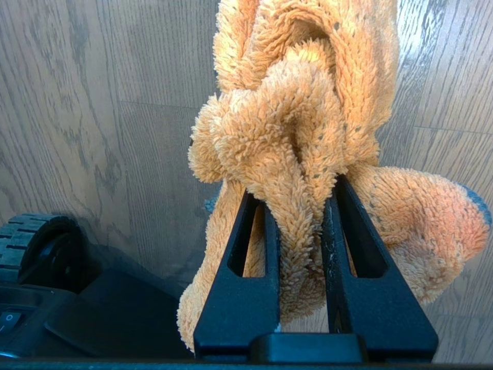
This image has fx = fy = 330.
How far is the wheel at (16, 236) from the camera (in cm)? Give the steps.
Real span ≈ 6.2 cm
Edges: (7, 223), (35, 261)
Span in the image = √((35 - 7)² + (261 - 223)²) = 47 px
Distance = focal length · real span / span in the image = 330 · 6.2 / 47 = 43.5 cm
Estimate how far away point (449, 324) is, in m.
0.569
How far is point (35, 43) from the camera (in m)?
0.399
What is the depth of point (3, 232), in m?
0.411
